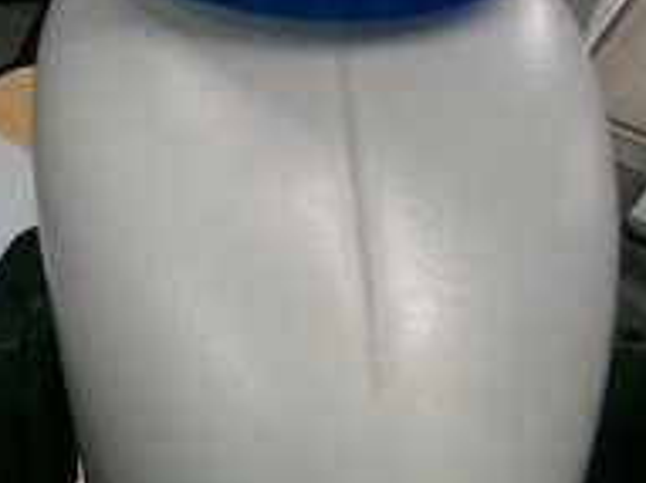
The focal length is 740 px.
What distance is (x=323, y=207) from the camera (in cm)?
6.5

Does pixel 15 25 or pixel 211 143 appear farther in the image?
pixel 15 25

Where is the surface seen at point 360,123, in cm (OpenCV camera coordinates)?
(0.3, -1.1, 6.8)

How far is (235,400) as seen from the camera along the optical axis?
0.06 m

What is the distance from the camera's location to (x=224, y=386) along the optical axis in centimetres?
6.0

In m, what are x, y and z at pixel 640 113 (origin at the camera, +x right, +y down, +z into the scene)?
(0.643, -0.266, 1.617)

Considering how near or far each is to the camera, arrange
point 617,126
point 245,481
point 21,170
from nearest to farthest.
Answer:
point 245,481 < point 21,170 < point 617,126

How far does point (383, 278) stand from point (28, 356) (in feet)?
0.12

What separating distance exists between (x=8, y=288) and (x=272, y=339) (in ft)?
0.12

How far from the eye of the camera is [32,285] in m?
0.08

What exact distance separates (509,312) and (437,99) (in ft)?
0.07

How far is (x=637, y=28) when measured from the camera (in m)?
1.85

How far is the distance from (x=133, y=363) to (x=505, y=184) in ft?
0.12

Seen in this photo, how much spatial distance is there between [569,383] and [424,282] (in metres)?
0.02

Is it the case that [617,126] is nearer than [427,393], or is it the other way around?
[427,393]

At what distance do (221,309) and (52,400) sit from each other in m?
0.03

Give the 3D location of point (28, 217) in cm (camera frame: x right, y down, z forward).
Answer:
(-16.6, -1.3, 39.6)

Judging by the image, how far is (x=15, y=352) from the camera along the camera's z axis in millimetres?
69

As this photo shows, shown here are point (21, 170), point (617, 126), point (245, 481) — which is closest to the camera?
point (245, 481)

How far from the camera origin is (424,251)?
6.5 centimetres

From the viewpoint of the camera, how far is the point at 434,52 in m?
0.07

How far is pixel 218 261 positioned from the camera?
0.205ft

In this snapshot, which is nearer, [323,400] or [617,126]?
[323,400]
